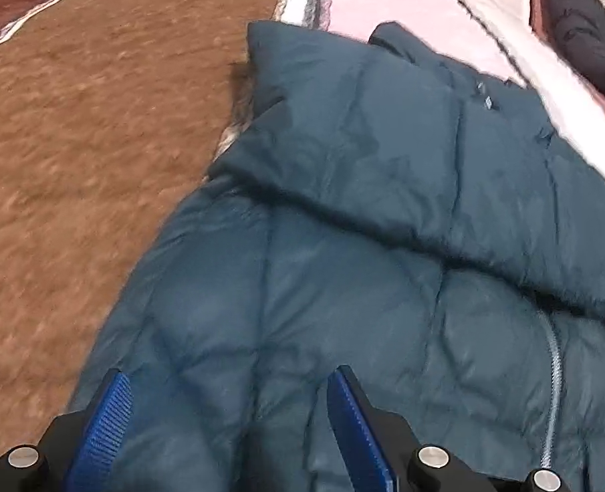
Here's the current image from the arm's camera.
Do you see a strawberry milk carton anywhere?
no

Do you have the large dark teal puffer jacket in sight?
yes

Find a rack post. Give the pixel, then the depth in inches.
not in this picture

